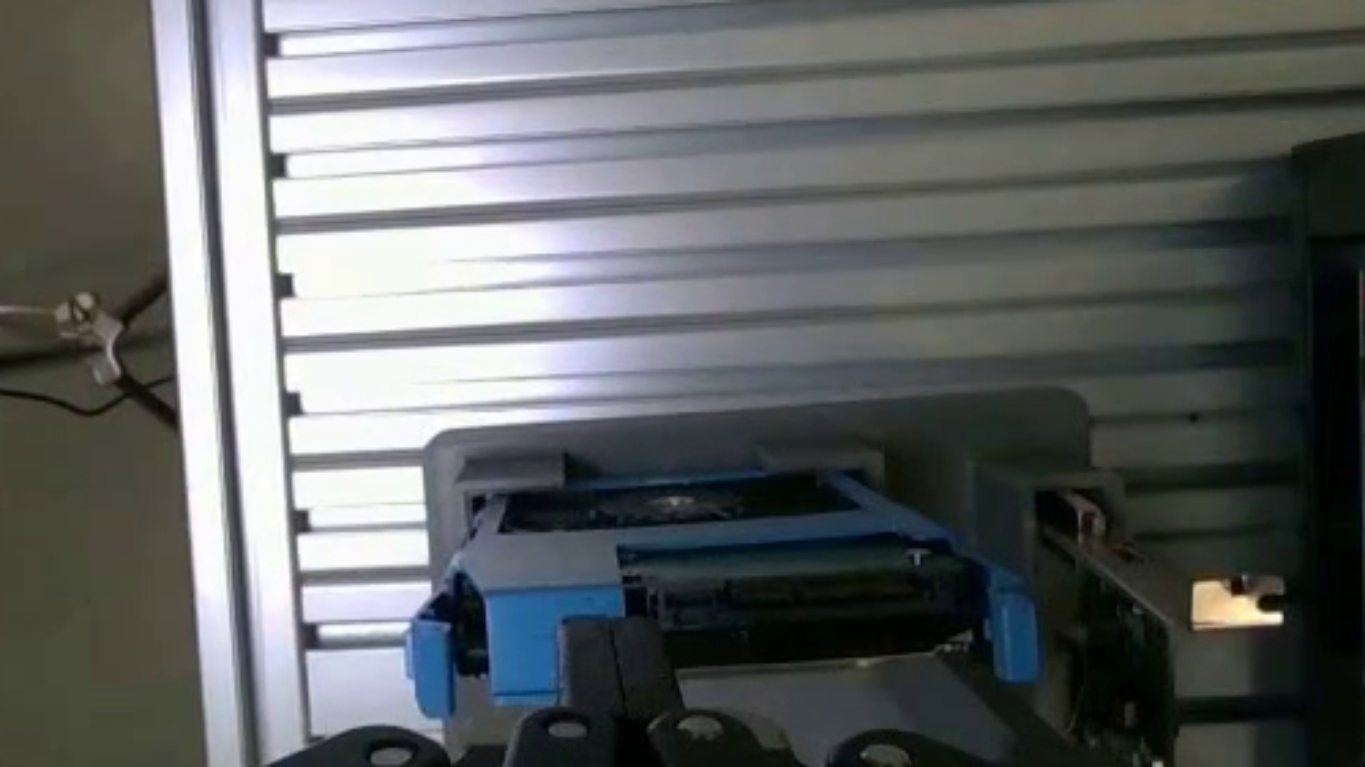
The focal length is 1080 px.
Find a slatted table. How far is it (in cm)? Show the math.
Pixel: (746, 9)
Edges: (274, 195), (1289, 195)
Span in the image = 1289 - 274 = 1015 px
Physical span ≈ 33.4 cm
Depth = focal length · physical span / span in the image = 1080 · 33.4 / 1015 = 35.5 cm
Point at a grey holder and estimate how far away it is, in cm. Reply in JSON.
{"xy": [746, 424], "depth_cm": 34.9}
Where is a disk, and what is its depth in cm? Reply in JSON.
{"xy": [719, 604], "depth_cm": 20.4}
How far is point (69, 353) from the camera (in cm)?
121.6
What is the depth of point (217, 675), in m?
0.371
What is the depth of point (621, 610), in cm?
20.1
